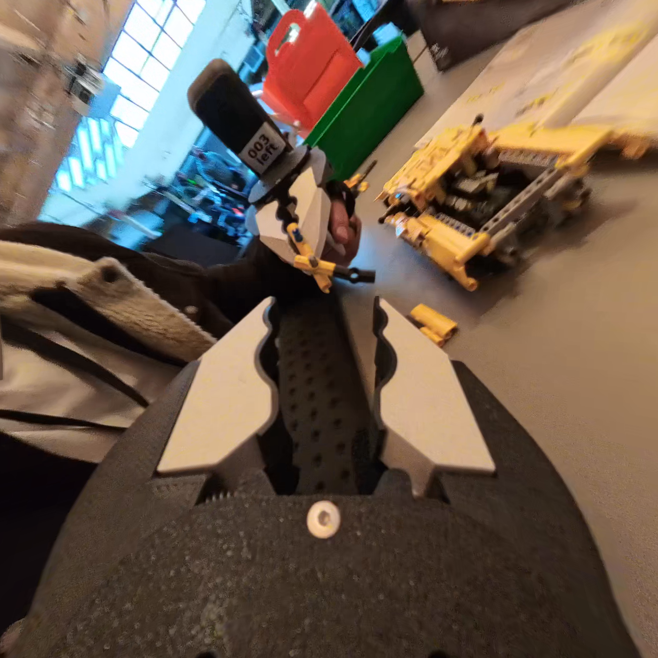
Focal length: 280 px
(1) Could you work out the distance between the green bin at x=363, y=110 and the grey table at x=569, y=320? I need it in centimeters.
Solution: 57.8
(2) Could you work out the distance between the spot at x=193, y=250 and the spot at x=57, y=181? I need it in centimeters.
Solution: 503.8
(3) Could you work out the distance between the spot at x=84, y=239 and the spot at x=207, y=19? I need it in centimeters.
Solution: 701.4
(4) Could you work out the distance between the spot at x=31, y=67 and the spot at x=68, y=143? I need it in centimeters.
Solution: 78.7
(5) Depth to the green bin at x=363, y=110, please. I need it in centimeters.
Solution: 54.7
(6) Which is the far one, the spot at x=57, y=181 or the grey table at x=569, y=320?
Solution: spot at x=57, y=181
